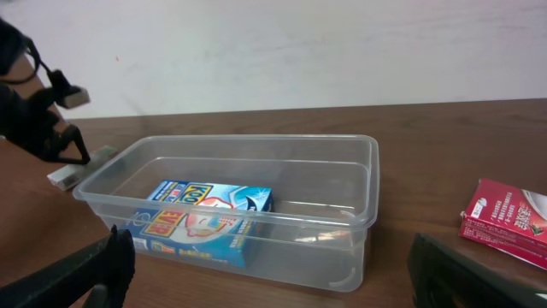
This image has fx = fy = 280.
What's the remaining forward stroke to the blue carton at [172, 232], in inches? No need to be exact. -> The blue carton at [172, 232]: 6 inches.
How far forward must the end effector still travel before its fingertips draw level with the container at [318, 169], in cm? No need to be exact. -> 22 centimeters forward.
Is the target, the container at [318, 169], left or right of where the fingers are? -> Right.
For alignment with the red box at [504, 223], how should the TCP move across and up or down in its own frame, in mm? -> Aligning the claw with the red box at [504, 223] in the gripper's own frame takes 208 millimeters to the right and 88 millimeters down.
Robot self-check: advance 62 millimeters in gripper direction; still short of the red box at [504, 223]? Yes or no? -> yes
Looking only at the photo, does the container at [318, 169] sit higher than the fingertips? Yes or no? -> Yes.
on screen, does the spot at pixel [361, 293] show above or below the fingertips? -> In the picture, the spot at pixel [361, 293] is below the fingertips.
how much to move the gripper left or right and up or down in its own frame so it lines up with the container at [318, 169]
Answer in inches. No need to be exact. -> To line the gripper up with the container at [318, 169] in its own frame, it should move 2 inches to the right and 3 inches down.
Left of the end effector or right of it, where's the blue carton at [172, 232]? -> Left for the blue carton at [172, 232].
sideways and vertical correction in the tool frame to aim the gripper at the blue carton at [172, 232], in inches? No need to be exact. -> In the end effector's frame, pointing the fingers straight at the blue carton at [172, 232] calls for a shift of 4 inches to the left and 5 inches down.
